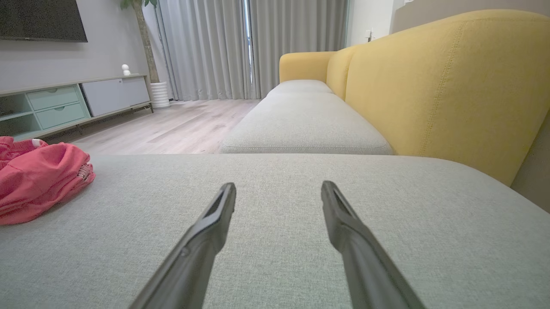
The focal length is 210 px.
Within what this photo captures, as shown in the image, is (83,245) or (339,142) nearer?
(83,245)

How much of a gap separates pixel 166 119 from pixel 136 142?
0.795 metres

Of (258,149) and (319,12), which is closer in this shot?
(258,149)

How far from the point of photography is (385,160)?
1.448 ft

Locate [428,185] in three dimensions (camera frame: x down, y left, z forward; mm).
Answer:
(22, -249, 339)

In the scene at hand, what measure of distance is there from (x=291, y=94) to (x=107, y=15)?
2.717 meters

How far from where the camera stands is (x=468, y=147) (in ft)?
1.730

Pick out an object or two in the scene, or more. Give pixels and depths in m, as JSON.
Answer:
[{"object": "garment", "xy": [39, 180], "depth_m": 0.278}]

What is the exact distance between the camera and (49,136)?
1925 millimetres

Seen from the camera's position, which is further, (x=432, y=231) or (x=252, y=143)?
(x=252, y=143)

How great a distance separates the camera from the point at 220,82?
12.007 ft

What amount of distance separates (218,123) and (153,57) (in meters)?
1.805

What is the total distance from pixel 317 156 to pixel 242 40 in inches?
141.51

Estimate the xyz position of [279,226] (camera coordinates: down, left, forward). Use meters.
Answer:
(0.066, -0.005, 0.254)

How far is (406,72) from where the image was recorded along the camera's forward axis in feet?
2.077

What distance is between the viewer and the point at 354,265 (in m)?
0.070

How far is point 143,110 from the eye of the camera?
307.6 centimetres

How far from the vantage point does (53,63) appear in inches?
74.92
